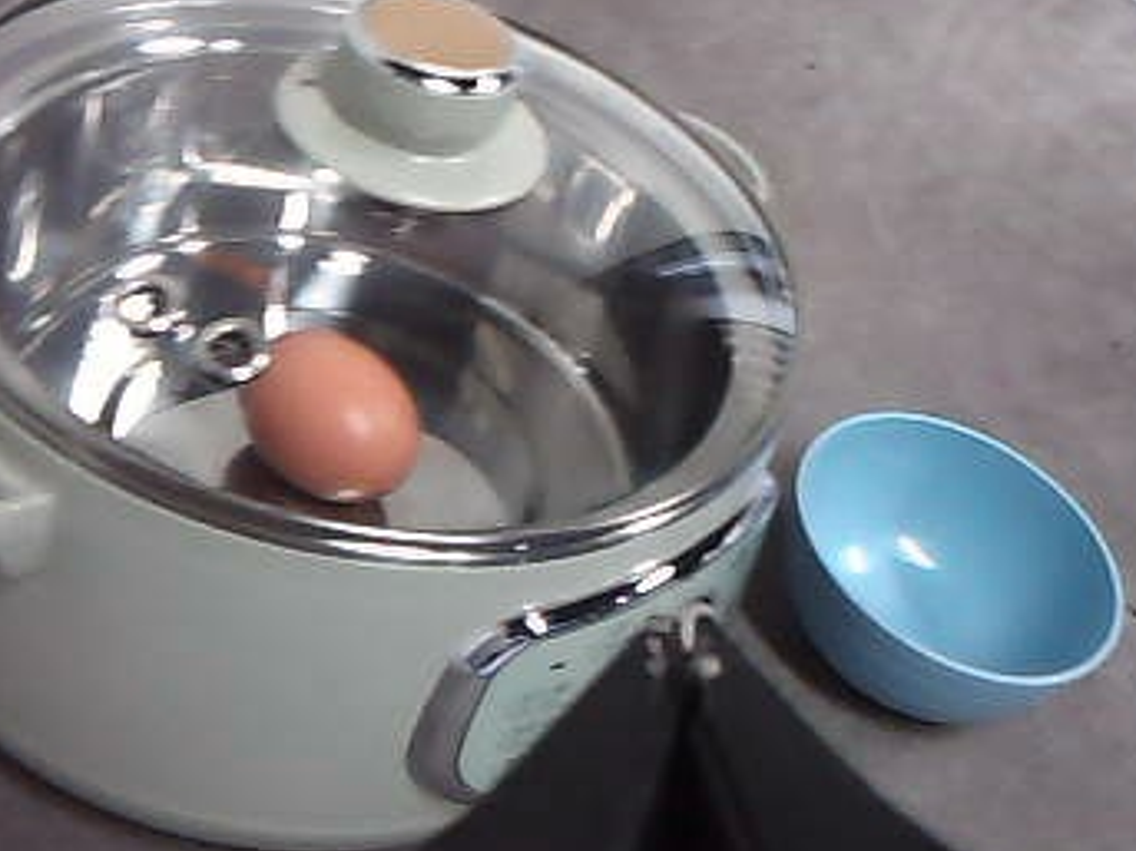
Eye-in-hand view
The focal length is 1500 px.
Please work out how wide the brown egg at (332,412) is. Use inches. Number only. 2.0
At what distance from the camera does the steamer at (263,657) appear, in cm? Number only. 33.3
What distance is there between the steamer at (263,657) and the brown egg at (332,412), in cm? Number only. 10.1
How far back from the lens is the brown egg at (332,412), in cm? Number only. 42.0
